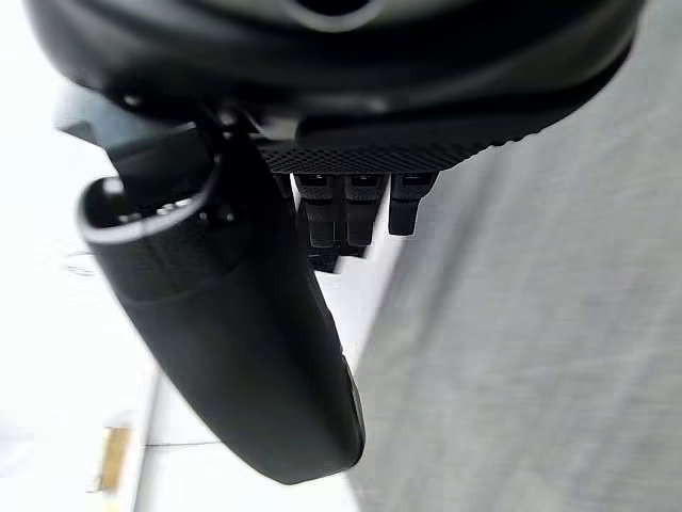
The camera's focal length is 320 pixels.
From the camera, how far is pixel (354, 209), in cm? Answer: 14.5 cm
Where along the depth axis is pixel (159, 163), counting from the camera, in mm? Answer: 47 mm
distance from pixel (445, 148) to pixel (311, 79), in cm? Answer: 3.1 cm
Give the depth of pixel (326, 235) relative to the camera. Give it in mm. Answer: 156 mm
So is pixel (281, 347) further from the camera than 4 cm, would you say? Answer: Yes
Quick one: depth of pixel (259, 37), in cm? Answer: 4.0 cm
